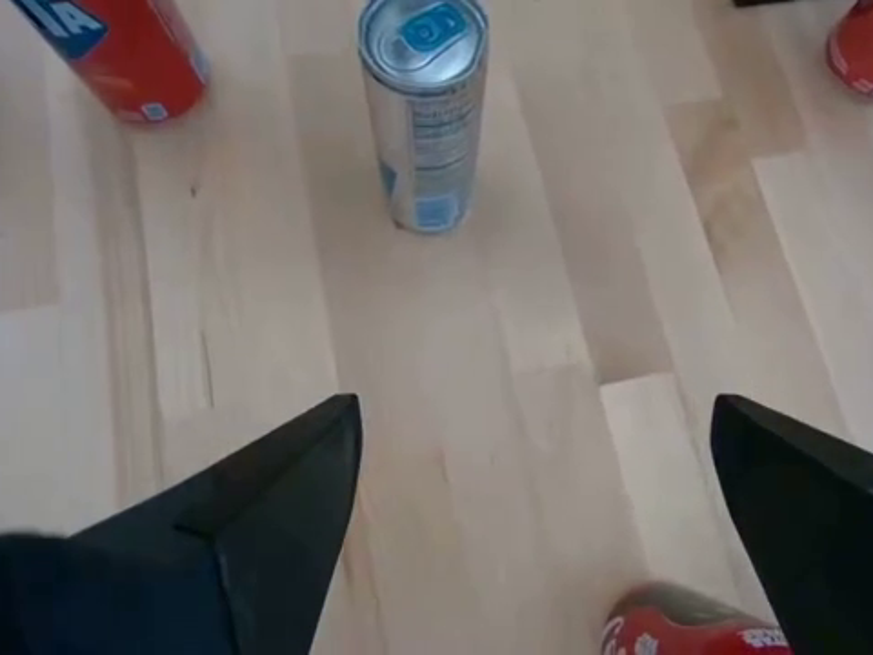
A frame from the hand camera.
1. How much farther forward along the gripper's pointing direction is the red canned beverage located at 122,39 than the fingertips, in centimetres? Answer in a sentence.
The forward distance from the fingertips along the gripper's axis to the red canned beverage located at 122,39 is 22.0 cm.
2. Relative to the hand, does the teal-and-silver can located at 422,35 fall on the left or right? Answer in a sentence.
The side of the gripper that the teal-and-silver can located at 422,35 is on is the left.
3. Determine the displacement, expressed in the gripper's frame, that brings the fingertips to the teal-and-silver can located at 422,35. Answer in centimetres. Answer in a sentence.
The TCP reaches the teal-and-silver can located at 422,35 after a tool-frame translation of 3.6 cm to the left, 8.1 cm up and 15.9 cm forward.
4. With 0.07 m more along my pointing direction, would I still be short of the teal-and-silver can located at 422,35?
Yes
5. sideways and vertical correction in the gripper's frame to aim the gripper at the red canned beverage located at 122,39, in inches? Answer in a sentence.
Aligning the claw with the red canned beverage located at 122,39 in gripper coordinates takes 7.4 in to the left and 3.4 in up.
